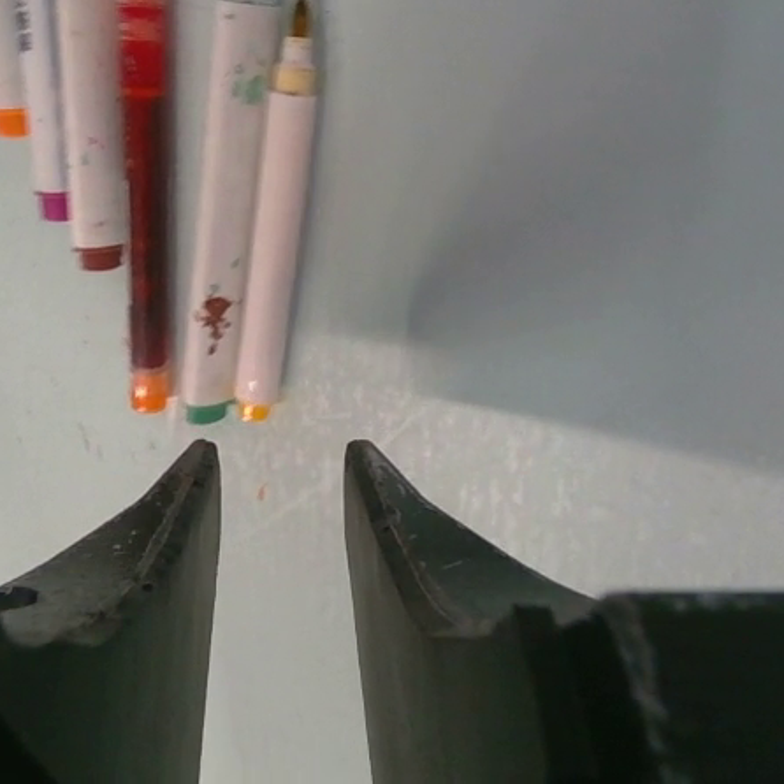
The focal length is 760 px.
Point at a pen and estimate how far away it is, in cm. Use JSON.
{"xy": [290, 99], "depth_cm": 14.2}
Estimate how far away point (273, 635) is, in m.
0.211
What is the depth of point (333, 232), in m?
0.156
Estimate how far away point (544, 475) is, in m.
0.153
